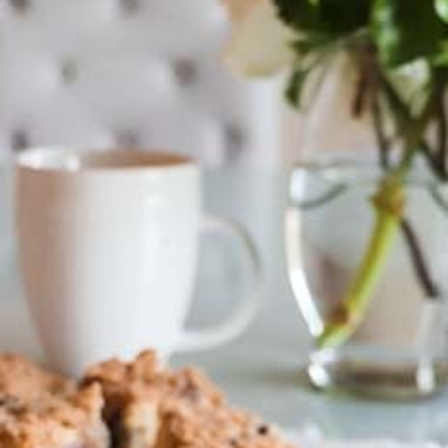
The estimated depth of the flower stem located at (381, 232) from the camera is 46 inches.
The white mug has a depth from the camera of 46 inches.
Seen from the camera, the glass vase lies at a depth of 46 inches.
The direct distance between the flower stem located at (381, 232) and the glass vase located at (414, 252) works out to 1 inch.
